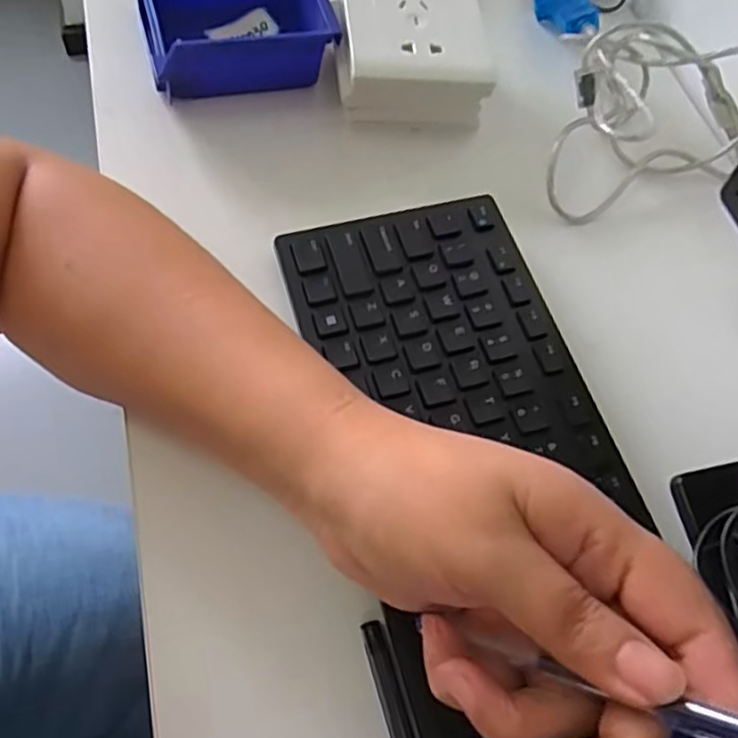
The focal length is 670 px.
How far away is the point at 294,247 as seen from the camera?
1.159ft

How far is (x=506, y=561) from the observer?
195mm

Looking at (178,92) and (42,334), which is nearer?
(42,334)

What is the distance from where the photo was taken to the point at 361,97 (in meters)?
0.39

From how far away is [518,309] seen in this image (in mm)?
350

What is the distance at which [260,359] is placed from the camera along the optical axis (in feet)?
0.81

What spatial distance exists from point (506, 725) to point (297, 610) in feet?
0.35

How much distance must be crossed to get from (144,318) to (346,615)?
0.15 meters

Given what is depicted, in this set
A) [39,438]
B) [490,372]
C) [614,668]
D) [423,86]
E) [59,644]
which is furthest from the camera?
[39,438]

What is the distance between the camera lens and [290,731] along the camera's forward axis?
26.7 centimetres

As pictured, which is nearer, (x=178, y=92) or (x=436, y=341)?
(x=436, y=341)

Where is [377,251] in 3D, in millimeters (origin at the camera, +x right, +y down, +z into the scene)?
(3, -63, 352)

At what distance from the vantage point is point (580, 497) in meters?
0.20

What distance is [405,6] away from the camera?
1.312 ft

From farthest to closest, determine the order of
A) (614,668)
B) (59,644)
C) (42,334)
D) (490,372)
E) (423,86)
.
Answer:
1. (59,644)
2. (423,86)
3. (490,372)
4. (42,334)
5. (614,668)

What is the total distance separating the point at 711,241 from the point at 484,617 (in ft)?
0.98

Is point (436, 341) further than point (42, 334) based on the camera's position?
Yes

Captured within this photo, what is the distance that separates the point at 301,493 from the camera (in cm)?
23.2

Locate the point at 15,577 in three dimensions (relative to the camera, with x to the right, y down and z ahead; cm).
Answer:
(-23.2, 13.5, 43.4)

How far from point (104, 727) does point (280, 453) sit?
342 mm

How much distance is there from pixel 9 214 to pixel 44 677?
0.30 metres

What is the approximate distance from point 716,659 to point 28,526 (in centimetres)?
42.6

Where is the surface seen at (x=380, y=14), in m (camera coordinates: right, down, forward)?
(0.006, -0.219, 0.403)
